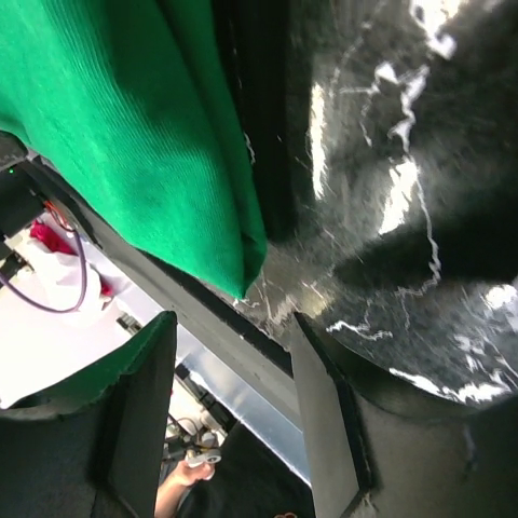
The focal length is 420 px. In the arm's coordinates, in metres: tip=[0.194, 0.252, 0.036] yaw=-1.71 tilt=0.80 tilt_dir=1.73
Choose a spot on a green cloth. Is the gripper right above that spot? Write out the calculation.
Green cloth: pixel (109, 86)
Spot straight below the gripper: (287, 265)
Gap right in the picture ≈ -0.021 m
Gap up in the picture ≈ 0.090 m
Picture right, in the arm's axes = (cos(yaw), sin(yaw)) = (cos(-1.71), sin(-1.71)) = (-0.139, -0.990)
Picture up, in the arm's axes = (-sin(yaw), cos(yaw)) = (0.990, -0.139)
Move = gap right × picture right + gap up × picture up = -0.021 × (-0.139, -0.990) + 0.090 × (0.990, -0.139) = (0.092, 0.008) m
New position = tip + move = (0.194, 0.252) + (0.092, 0.008) = (0.286, 0.260) m
Length of the move = √(0.092² + 0.008²) = 0.092 m
Lined up (within 0.02 m)? 0.092 ≥ 0.02, so no
